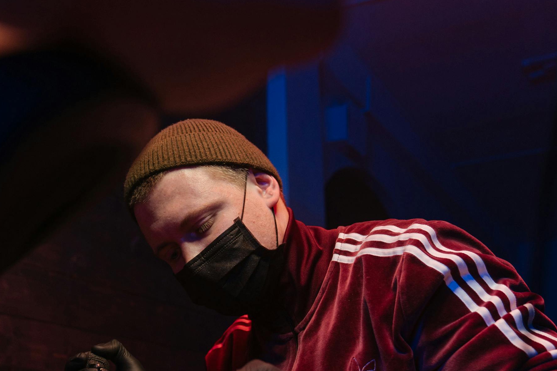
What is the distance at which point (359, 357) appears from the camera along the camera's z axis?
113 centimetres

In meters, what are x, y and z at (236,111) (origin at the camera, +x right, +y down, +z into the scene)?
(-0.16, -0.28, 2.54)

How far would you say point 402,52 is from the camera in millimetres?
3847

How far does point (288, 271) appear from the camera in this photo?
4.23ft

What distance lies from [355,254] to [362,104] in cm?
249

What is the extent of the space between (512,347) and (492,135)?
13.7ft

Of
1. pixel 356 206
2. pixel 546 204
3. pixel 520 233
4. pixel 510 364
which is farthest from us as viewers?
pixel 520 233

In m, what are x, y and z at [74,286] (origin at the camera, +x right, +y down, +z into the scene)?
(-0.55, 0.27, 1.73)

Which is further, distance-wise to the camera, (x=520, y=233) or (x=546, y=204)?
(x=520, y=233)

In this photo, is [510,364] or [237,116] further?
[237,116]

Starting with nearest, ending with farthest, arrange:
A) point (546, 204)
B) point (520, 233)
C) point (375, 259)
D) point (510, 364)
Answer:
1. point (546, 204)
2. point (510, 364)
3. point (375, 259)
4. point (520, 233)

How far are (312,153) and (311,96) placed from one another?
0.26 m

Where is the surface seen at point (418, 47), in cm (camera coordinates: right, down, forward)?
(74, -74, 383)

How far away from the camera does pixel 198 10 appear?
1.67ft

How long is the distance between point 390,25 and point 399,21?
45mm

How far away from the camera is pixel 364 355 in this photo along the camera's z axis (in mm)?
1128

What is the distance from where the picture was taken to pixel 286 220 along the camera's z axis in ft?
4.42

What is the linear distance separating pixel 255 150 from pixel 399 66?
8.84 feet

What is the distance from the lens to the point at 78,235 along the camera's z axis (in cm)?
178

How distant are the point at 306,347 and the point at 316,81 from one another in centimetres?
201

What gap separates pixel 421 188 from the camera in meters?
4.90

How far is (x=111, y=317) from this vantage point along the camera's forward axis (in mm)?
1839
